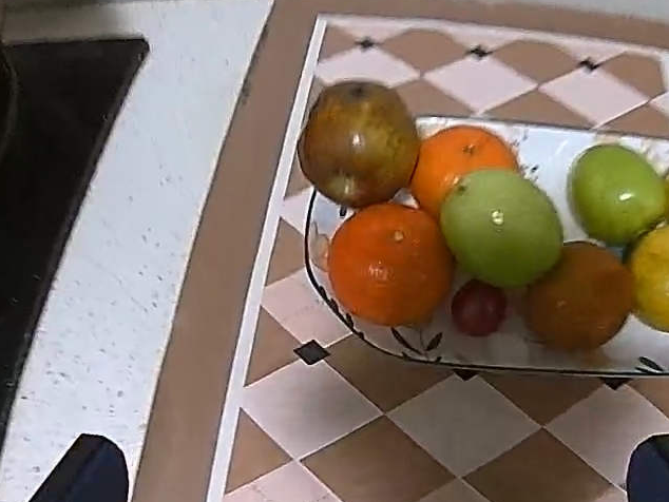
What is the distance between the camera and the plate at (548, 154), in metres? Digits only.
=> 0.384
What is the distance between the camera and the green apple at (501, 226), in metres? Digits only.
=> 0.291
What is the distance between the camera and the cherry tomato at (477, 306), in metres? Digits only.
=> 0.319
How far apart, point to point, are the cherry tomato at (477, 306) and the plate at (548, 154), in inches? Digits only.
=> 4.8
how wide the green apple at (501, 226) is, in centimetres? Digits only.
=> 5.9
